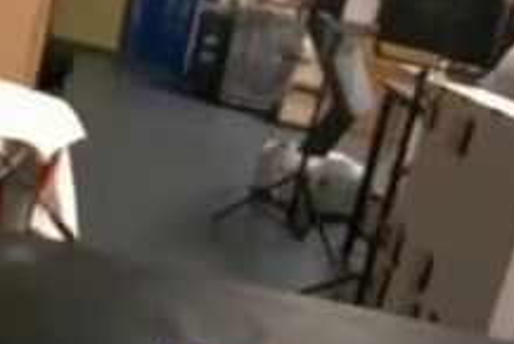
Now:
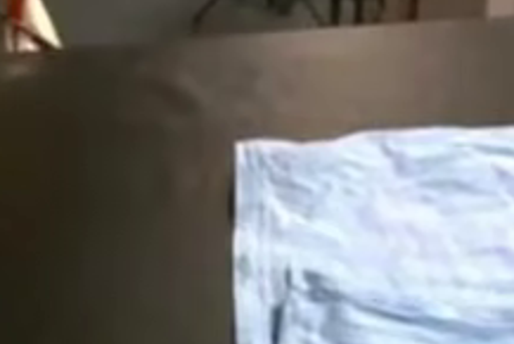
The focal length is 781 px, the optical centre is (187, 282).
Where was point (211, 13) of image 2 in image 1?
[232, 216]
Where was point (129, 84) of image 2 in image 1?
[128, 307]
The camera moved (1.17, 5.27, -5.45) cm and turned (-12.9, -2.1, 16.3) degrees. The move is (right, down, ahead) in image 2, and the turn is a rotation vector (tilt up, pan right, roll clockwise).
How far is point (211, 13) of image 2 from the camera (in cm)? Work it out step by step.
Same point in image 1: (232, 216)
Lens distortion: small
With the camera's turn undone = (232, 216) rotated by (12.9, 2.1, -16.3) degrees = (216, 19)
Parallax in y = 19 - 13 = 6 px, too small to triangulate
Depth by eye: about 341.8 cm
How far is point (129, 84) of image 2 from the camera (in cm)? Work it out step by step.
Same point in image 1: (128, 307)
Lens distortion: small
With the camera's turn undone = (128, 307) rotated by (12.9, 2.1, -16.3) degrees = (140, 144)
Parallax in y = 144 - 84 = 60 px
Pixels from centre = 144 - 282 = -138 px
Depth = (focal length * move down - pixels from centre * move ahead) / parallax = (781 * 5.27 - (-138) * (-5.45)) / 60 = (4115.87 - 752.1) / 60 = 3363.77 / 60 = 56.1 cm
